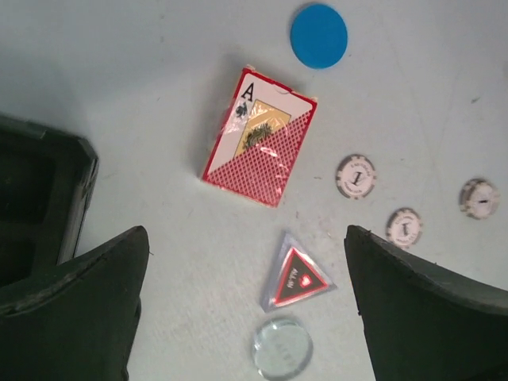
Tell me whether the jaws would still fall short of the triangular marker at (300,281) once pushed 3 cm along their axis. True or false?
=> True.
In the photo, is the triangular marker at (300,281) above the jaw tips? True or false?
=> False.
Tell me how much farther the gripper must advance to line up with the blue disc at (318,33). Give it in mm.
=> Still 197 mm.
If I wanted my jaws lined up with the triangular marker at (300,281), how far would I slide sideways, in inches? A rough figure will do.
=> Estimate: 2 in to the right.
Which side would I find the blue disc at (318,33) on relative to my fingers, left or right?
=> Right, I think.
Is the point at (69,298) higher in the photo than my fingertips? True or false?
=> False.
